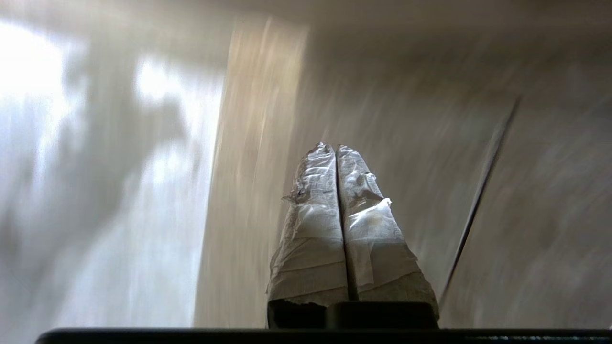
Can you see whether pixel column 529, row 291 or pixel column 119, row 214 is farther from the camera? Use a full sentence. Of pixel column 529, row 291 and pixel column 119, row 214, the one sitting further away is pixel column 119, row 214.
How far back from the lens is pixel column 339, row 123? Use a full sentence. The range from the camera to pixel column 339, row 123 is 11.7 in.
What distance separates pixel column 383, row 71 from the camera? Use a full sentence. Seen from the camera, pixel column 383, row 71 lies at a depth of 10.1 in.
Check if pixel column 222, row 313 is closer to camera than pixel column 521, row 206. (Y/N) N
